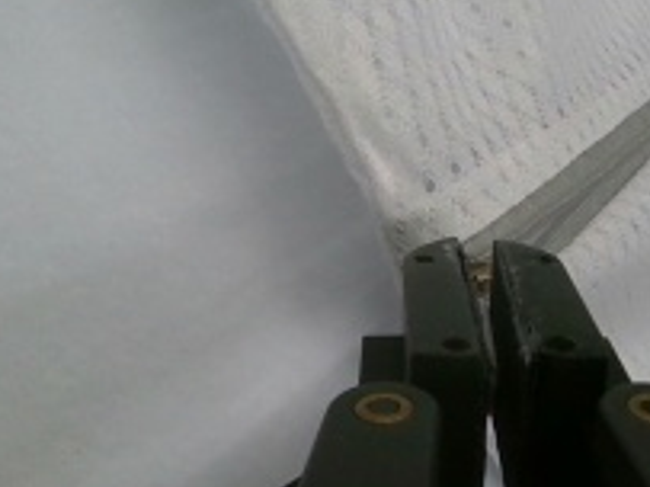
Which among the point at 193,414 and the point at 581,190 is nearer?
the point at 193,414

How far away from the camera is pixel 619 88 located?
20.0 centimetres

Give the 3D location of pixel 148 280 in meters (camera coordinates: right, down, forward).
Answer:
(-0.031, 0.007, 0.130)

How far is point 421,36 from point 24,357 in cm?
10.9

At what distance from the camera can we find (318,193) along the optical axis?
0.146 metres

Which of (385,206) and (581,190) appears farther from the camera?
(581,190)

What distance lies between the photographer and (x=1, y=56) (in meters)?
0.132

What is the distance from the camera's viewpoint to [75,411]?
0.391ft

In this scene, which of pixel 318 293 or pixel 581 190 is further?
pixel 581 190

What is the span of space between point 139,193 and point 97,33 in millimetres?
33

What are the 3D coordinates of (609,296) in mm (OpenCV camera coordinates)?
(71, 13, 166)

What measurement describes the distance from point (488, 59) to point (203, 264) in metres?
0.091

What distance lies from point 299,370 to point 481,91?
83mm

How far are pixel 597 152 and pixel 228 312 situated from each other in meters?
0.113

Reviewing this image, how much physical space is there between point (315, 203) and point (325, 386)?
3.7 cm

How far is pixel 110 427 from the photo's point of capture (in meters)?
0.120

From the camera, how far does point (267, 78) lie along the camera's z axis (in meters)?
0.153

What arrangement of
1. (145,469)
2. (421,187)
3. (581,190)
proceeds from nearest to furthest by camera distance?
(145,469)
(421,187)
(581,190)

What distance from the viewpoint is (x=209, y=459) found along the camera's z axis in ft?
0.409

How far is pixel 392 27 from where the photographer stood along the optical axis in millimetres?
163

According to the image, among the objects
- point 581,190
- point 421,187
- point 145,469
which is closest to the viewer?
point 145,469

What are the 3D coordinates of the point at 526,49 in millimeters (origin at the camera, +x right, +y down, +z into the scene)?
(54, -51, 184)

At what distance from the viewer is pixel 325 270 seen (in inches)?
5.66
